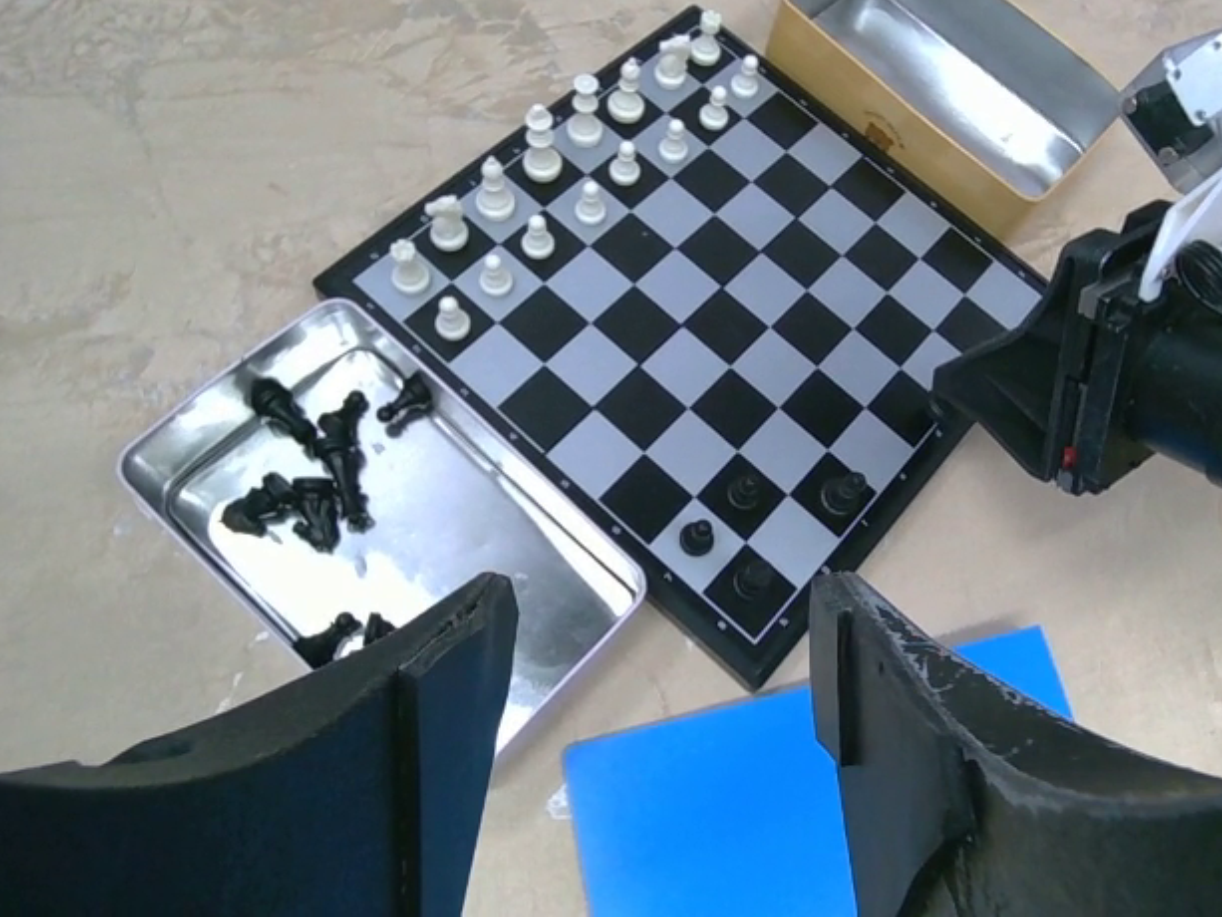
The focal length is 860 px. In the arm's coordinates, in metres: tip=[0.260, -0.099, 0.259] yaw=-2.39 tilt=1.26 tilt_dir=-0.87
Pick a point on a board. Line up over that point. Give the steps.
Board: at (708, 353)
Going straight down, the gripper lands at: (611, 733)
Gap right in the image ≈ 0.039 m
Gap up in the image ≈ 0.177 m
Image right, in the arm's axes = (cos(yaw), sin(yaw)) = (cos(-2.39), sin(-2.39)) = (-0.731, -0.683)
Image up, in the arm's axes = (-sin(yaw), cos(yaw)) = (0.683, -0.731)
Move = gap right × image right + gap up × image up = 0.039 × (-0.731, -0.683) + 0.177 × (0.683, -0.731) = (0.092, -0.156) m
New position = tip + move = (0.260, -0.099) + (0.092, -0.156) = (0.352, -0.255) m
Distance to move = √(0.092² + (-0.156)²) = 0.181 m
Lined up before the move (within 0.02 m)? 0.181 ≥ 0.02, so no
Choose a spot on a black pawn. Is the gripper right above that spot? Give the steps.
Black pawn: at (696, 537)
Going straight down, the gripper lands at: (611, 733)
Gap right in the image ≈ 0.034 m
Gap up in the image ≈ 0.083 m
Image right, in the arm's axes = (cos(yaw), sin(yaw)) = (cos(-2.39), sin(-2.39)) = (-0.731, -0.683)
Image up, in the arm's axes = (-sin(yaw), cos(yaw)) = (0.683, -0.731)
Move = gap right × image right + gap up × image up = 0.034 × (-0.731, -0.683) + 0.083 × (0.683, -0.731) = (0.032, -0.084) m
New position = tip + move = (0.260, -0.099) + (0.032, -0.084) = (0.292, -0.183) m
Distance to move = √(0.032² + (-0.084)²) = 0.090 m
Lined up (within 0.02 m)? 0.090 ≥ 0.02, so no
